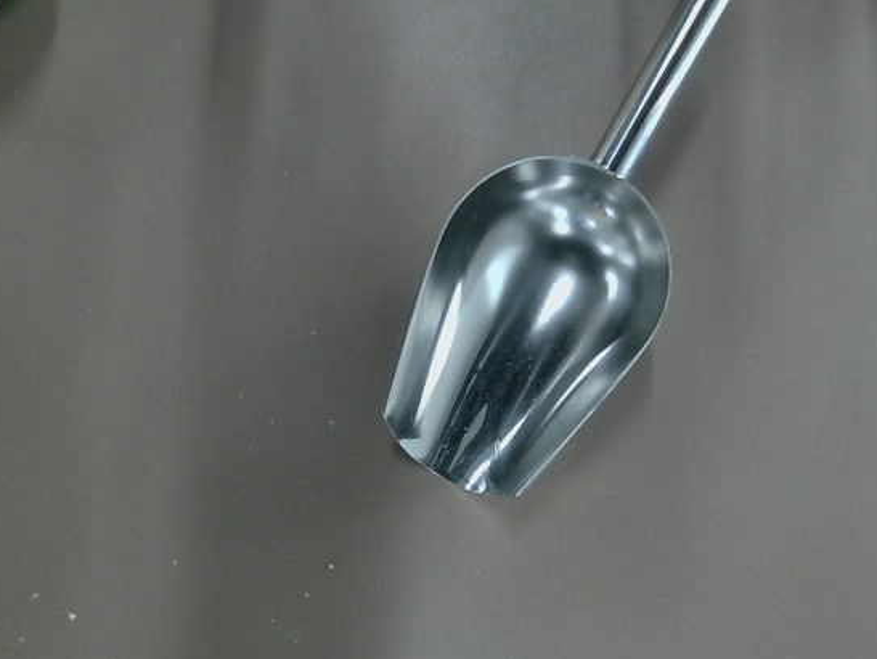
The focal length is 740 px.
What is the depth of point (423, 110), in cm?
35.0
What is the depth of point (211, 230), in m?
0.346
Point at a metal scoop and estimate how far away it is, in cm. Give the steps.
Position in the image: (546, 280)
Endpoints: (480, 182), (669, 260)
Size in the image = √((669 − 480)² + (260 − 182)²) = 204 px
True size ≈ 8.2 cm
Distance from the camera = focal length × true size / size in the image = 740 × 8.2 / 204 = 29.7 cm
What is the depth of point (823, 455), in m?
0.328
